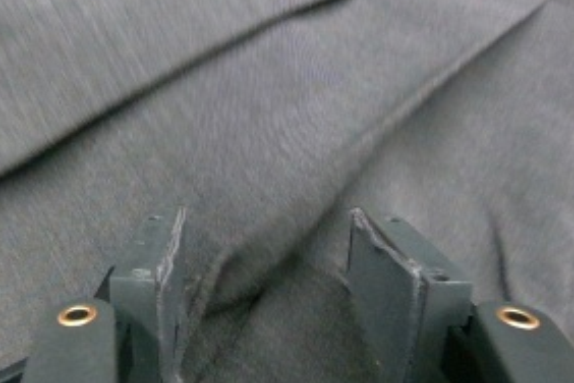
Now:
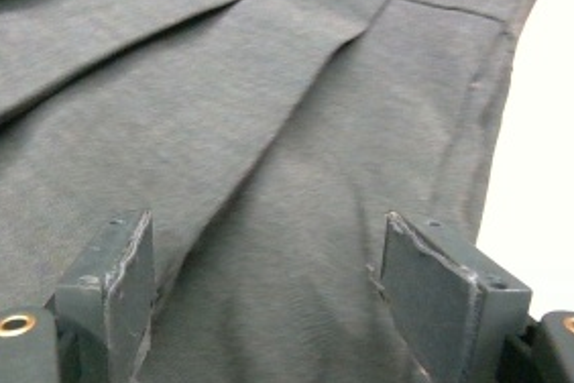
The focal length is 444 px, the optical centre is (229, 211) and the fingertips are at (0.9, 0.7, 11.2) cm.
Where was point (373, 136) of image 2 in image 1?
[513, 156]
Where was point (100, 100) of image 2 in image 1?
[228, 78]
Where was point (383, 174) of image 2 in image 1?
[526, 202]
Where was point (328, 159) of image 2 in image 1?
[463, 175]
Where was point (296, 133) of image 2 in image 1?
[429, 139]
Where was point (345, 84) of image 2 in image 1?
[486, 91]
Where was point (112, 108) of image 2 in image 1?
[238, 88]
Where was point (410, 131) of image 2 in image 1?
[557, 157]
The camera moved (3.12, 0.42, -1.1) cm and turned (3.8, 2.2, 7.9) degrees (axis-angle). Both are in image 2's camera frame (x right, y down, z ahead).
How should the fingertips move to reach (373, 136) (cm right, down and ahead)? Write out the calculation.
In image 1: (513, 156)
Lens distortion: small
Without the rotation = (513, 156) rotated by (-3.8, -2.2, -7.9) degrees = (479, 150)
Shift in x = 479 - 373 = 106 px
Pixels from centre = 479 - 229 = 250 px
Depth = (focal length × move right - pixels from centre × move ahead) / shift = (444 × 3.12 - 250 × (-1.1)) / 106 = (1385.28 - (-275)) / 106 = 1660.28 / 106 = 15.7 cm
Right of the camera = (x - centre x) × depth / focal length = (373 - 229) × 15.7 / 444 = 5.1 cm
Down from the camera = (y - centre y) × depth / focal length = (136 - 211) × 15.7 / 444 = -2.7 cm
Offset = (right, down, depth) - fingertips = (5.1, -2.7, 15.7) - (0.9, 0.7, 11.2) = (4.2, -3.4, 4.5) cm
Between the fingers? no
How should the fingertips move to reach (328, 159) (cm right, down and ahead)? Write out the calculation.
In image 1: (463, 175)
Lens distortion: small
Without the rotation = (463, 175) rotated by (-3.8, -2.2, -7.9) degrees = (436, 175)
Shift in x = 436 - 328 = 108 px
Pixels from centre = 436 - 229 = 207 px
Depth = (focal length × move right - pixels from centre × move ahead) / shift = (444 × 3.12 - 207 × (-1.1)) / 108 = (1385.28 - (-227.7)) / 108 = 1612.98 / 108 = 14.9 cm
Right of the camera = (x - centre x) × depth / focal length = (328 - 229) × 14.9 / 444 = 3.3 cm
Down from the camera = (y - centre y) × depth / focal length = (159 - 211) × 14.9 / 444 = -1.7 cm
Offset = (right, down, depth) - fingertips = (3.3, -1.7, 14.9) - (0.9, 0.7, 11.2) = (2.4, -2.4, 3.7) cm
Between the fingers? no
